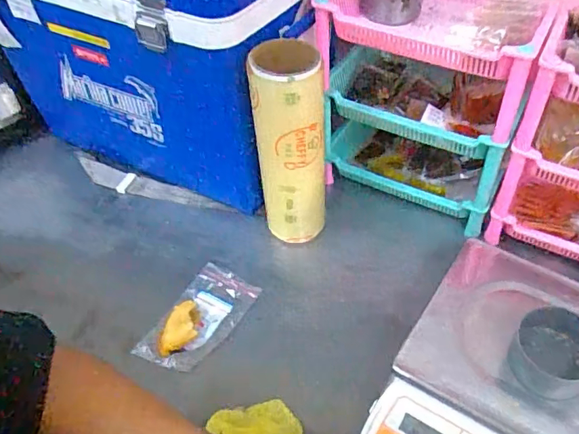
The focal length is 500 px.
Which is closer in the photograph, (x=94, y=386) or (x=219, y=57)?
(x=94, y=386)

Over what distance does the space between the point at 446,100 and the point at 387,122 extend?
10.6 cm

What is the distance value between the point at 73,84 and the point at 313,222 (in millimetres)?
423

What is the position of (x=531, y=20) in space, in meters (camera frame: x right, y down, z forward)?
(0.294, -0.238, 0.558)

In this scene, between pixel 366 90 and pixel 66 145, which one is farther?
pixel 66 145

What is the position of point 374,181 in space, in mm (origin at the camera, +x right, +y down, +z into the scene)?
(150, -62, 843)

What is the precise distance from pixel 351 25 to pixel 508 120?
24.8cm

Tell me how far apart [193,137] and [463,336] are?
0.484 metres

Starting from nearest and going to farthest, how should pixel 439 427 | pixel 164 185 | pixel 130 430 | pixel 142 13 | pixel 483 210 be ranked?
pixel 130 430, pixel 439 427, pixel 142 13, pixel 483 210, pixel 164 185

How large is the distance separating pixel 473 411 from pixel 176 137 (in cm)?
56.6

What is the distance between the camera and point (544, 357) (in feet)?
1.717

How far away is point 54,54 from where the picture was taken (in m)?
0.783

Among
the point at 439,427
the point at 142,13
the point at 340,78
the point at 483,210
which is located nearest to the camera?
the point at 439,427

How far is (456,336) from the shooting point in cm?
57.0

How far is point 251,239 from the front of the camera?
84.5 centimetres

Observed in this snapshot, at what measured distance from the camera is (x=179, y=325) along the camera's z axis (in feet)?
2.256

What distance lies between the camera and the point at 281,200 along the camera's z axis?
29.15 inches

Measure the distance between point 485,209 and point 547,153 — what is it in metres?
0.125

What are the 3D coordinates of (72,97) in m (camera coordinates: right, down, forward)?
(-0.331, -0.190, 0.837)

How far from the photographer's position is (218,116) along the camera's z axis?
0.725 m

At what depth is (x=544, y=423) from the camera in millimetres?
487

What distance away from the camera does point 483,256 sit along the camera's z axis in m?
0.633

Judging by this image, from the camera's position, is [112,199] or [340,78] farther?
[112,199]
